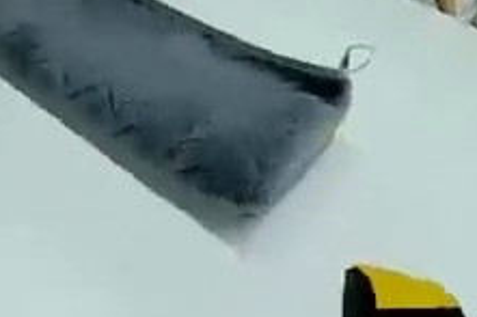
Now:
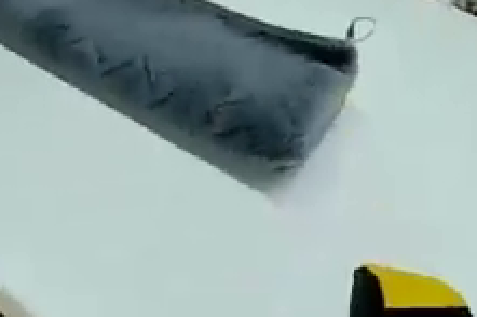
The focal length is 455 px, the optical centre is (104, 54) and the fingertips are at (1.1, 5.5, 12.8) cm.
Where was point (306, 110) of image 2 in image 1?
[281, 149]
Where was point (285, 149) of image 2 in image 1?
[251, 196]
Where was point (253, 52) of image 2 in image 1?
[234, 80]
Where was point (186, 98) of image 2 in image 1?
[149, 131]
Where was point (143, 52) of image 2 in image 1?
[109, 78]
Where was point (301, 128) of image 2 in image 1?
[270, 172]
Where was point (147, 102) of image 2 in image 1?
[112, 130]
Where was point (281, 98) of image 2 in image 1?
[247, 137]
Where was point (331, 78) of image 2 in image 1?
[318, 112]
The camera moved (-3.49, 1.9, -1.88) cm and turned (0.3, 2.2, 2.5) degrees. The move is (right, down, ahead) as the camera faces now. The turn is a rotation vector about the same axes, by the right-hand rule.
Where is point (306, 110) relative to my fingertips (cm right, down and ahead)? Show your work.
Same point in image 1: (281, 149)
Lens distortion: too large to triangulate
Depth by eye ≈ 27.7 cm
Right of the camera ≈ 13.3 cm
Down from the camera ≈ 3.7 cm
From the fingertips = (right, down, depth) - fingertips = (13.3, 3.7, 27.7) - (1.1, 5.5, 12.8) = (12.2, -1.8, 14.9) cm
Between the fingers? no
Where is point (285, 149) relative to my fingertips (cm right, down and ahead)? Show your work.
Same point in image 1: (251, 196)
Lens distortion: too large to triangulate
Depth by eye ≈ 26.3 cm
Right of the camera ≈ 11.3 cm
Down from the camera ≈ 6.0 cm
From the fingertips = (right, down, depth) - fingertips = (11.3, 6.0, 26.3) - (1.1, 5.5, 12.8) = (10.2, 0.5, 13.5) cm
Between the fingers? no
